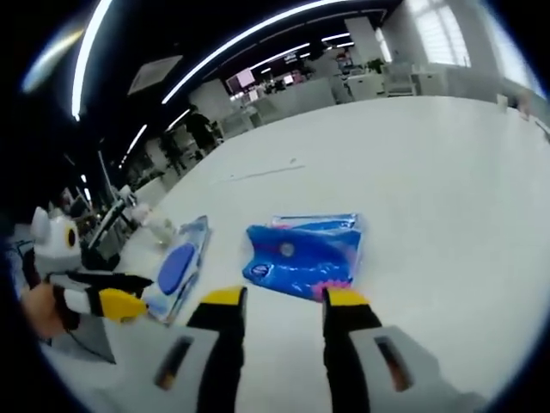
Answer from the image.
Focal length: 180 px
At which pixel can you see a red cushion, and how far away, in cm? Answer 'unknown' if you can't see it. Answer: unknown
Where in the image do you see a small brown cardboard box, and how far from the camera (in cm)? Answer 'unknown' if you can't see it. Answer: unknown
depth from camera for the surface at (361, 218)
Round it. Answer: 21 centimetres.
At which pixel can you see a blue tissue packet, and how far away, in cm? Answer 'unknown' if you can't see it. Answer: (300, 251), 20 centimetres
